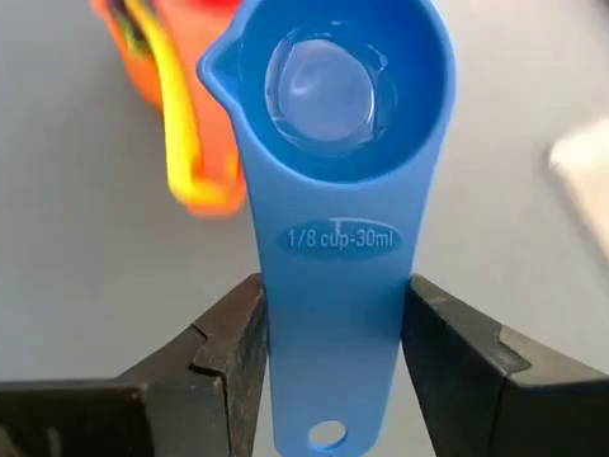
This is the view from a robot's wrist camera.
Operator: which is nearer, the blue measuring cup at pixel [333, 165] or the point at [534, 127]
Robot: blue measuring cup at pixel [333, 165]
Operator: How far apart, point to point, are the blue measuring cup at pixel [333, 165] and the point at [325, 395] in centimetres?
Robot: 6.3
Operator: The point at [325, 395] closer than the point at [286, 170]?
Robot: no
Operator: I want the one farther from the camera, the point at [604, 269] or the point at [227, 52].
Robot: point at [604, 269]
Operator: Next, the distance between the point at [523, 277] and the point at [227, 52]. Measure in centimetres.
Robot: 25.5
Operator: Which is farther from the spot the photo was taken from, the point at [523, 277] or the point at [405, 302]?
Robot: point at [523, 277]
